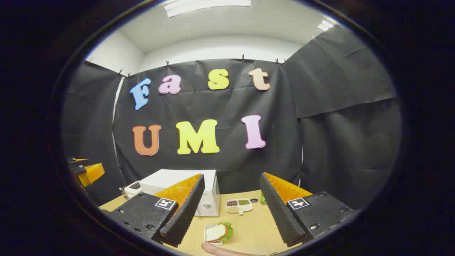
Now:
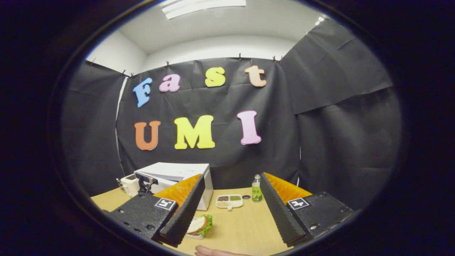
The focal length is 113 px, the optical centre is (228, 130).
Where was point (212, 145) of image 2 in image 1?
[217, 149]
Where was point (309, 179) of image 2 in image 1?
[311, 180]
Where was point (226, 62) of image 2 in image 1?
[229, 64]
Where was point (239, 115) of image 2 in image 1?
[243, 119]
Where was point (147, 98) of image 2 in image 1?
[145, 100]
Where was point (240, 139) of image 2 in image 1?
[244, 143]
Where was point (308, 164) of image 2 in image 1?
[310, 166]
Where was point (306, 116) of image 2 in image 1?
[309, 120]
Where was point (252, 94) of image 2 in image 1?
[256, 98]
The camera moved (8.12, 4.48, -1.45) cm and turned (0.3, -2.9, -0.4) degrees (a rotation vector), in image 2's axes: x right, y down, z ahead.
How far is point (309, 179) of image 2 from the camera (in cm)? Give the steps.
Same point in image 1: (311, 180)
Lens distortion: too large to triangulate
Depth: about 63.9 cm
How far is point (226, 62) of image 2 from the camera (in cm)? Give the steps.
Same point in image 1: (229, 64)
Lens distortion: too large to triangulate
Depth: about 97.6 cm
